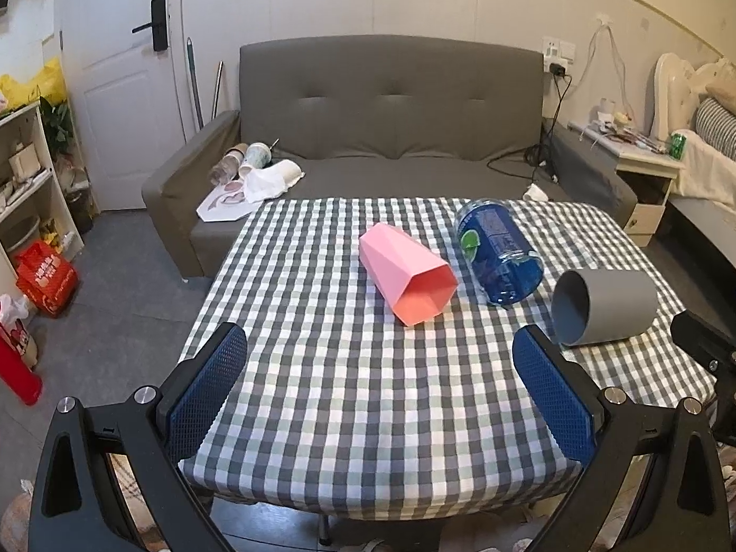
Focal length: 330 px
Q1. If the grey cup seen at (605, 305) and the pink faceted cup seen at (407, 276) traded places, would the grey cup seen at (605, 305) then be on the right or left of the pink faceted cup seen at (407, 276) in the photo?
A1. Left.

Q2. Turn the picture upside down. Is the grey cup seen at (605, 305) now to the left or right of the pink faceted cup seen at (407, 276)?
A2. Left.

